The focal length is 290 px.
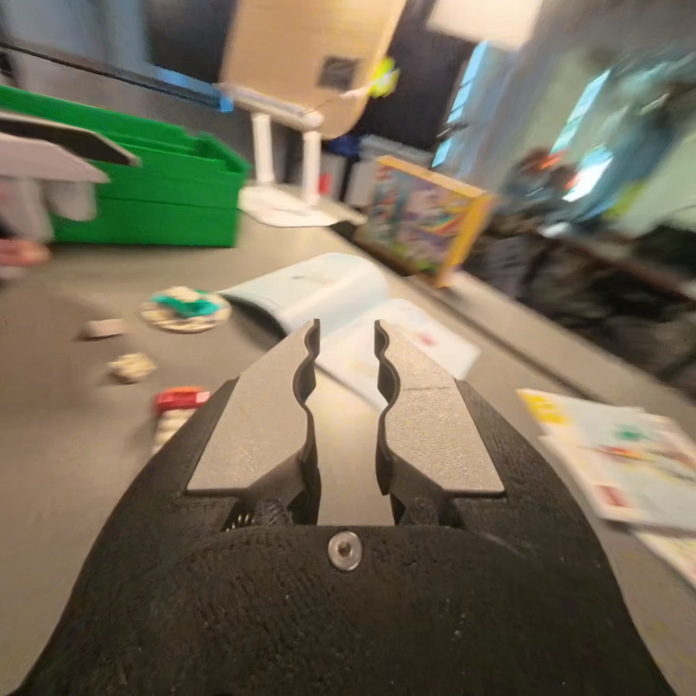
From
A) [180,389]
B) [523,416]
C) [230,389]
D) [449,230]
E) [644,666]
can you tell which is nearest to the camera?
[644,666]

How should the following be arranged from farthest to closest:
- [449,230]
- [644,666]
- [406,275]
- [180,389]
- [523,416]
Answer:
[406,275]
[449,230]
[523,416]
[180,389]
[644,666]

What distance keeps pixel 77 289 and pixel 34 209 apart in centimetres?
9.6

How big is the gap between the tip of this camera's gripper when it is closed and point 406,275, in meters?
0.364

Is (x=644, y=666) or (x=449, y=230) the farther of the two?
(x=449, y=230)

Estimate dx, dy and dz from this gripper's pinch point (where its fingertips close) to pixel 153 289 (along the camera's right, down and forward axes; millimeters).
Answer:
(-187, -43, 128)

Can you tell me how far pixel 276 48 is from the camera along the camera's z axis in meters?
0.484

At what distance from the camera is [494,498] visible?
0.204 feet

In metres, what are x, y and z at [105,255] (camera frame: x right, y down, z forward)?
(-0.254, -0.097, 0.306)

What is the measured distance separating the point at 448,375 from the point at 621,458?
0.886 feet

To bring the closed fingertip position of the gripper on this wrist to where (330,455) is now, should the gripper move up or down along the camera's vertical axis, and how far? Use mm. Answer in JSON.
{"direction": "down", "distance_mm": 84}

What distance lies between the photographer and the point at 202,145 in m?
0.460

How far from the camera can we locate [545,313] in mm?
2801

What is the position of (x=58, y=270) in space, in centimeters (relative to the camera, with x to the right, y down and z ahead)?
(-26.5, -7.1, 26.7)

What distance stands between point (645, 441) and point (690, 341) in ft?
15.489

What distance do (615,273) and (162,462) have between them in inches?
120.64

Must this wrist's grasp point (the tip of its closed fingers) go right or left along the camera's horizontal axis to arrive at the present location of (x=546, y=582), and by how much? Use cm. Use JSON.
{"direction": "right", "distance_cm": 3.4}

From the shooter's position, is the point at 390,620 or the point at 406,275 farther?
the point at 406,275

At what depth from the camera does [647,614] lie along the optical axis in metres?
0.162

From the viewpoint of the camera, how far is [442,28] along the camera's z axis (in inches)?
21.38

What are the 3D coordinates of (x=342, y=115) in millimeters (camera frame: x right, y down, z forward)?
(-8, -344, 432)

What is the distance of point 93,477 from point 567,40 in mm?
5895

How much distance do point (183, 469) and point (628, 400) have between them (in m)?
0.462

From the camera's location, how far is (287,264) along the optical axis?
404 millimetres

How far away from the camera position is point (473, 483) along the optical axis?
0.211ft

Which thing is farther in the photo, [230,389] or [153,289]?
[153,289]

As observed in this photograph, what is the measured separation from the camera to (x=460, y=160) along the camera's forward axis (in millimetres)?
4494
